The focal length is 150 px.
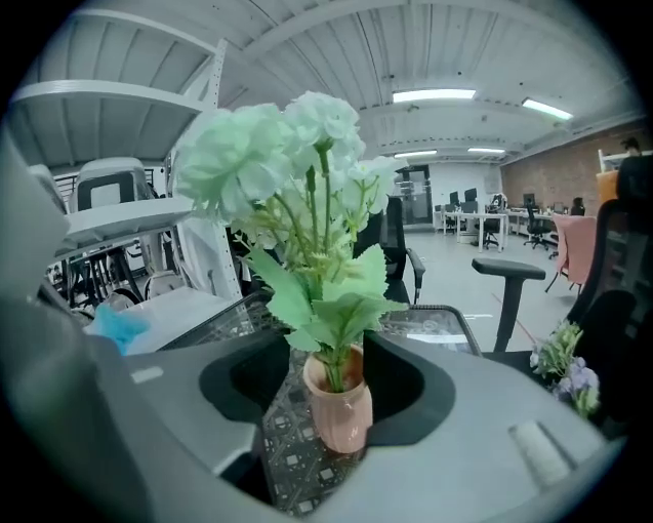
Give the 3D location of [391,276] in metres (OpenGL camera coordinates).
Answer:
(0.421, -0.099, -0.962)

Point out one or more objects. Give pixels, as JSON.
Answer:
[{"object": "small pink vase", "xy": [339, 406]}]

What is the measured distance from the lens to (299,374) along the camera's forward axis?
0.739ft

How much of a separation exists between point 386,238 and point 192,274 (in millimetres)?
1240

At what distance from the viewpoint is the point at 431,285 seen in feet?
5.502

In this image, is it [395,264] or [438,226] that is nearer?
[395,264]

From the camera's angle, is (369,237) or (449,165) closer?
(369,237)

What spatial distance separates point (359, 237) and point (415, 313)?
2.395ft

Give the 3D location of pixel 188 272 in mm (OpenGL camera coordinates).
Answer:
(-871, -76, -783)

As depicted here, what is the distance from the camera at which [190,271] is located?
79.1 cm

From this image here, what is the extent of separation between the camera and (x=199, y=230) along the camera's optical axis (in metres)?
0.786

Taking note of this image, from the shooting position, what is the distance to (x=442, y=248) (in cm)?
276.7

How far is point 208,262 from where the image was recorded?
0.847m

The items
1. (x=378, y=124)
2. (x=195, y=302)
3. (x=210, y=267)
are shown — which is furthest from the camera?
(x=378, y=124)

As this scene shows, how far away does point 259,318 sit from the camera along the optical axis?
39.5 cm

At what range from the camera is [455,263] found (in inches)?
80.99

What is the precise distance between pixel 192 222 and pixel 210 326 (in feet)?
2.469

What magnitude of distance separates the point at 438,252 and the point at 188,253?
3552 mm
